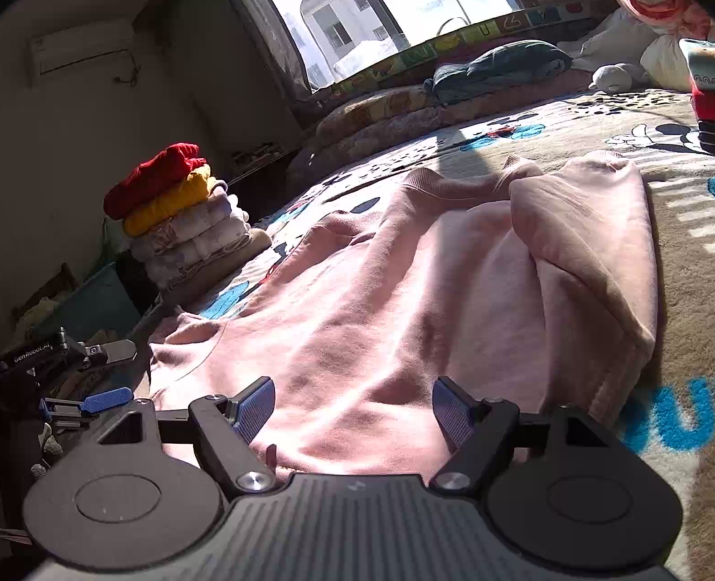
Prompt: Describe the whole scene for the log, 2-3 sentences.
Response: A pink long-sleeved top is spread out on a patterned, cartoon-print blanket, with a dark gripper in the foreground. A stack of folded fabric in red, yellow and paler colours sits to the left, and more bedding is piled at the back under a window. A second gripper or arm pokes in at the left edge, and an air conditioner hangs on the wall.

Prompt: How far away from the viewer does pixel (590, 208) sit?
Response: 17.5cm

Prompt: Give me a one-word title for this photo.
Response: Laundry

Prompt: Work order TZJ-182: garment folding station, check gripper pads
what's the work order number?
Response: TZJ-182

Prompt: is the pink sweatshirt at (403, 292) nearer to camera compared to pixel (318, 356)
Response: No

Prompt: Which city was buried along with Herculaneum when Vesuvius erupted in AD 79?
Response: Pompeii

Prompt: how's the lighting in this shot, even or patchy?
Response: Patchy, bright sunlight with deep shadows

